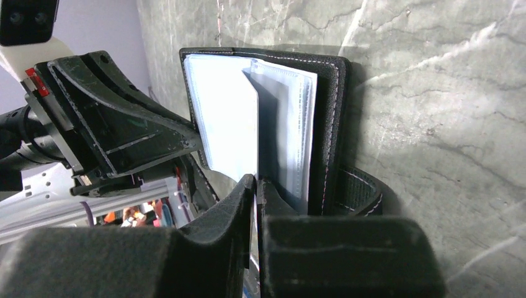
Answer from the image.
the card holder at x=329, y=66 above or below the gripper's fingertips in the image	Above
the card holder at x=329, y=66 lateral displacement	Right 3 cm
